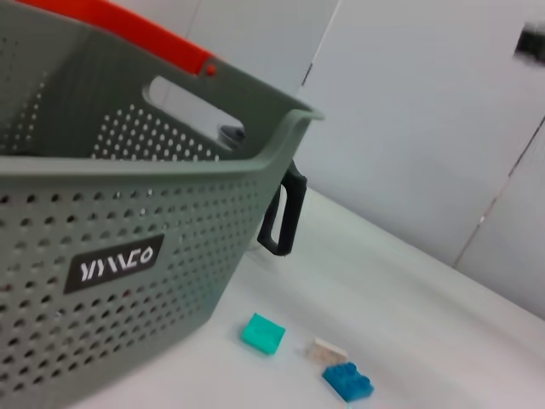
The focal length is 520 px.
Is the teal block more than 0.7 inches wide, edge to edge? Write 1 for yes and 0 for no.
1
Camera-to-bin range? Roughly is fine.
~10 inches.
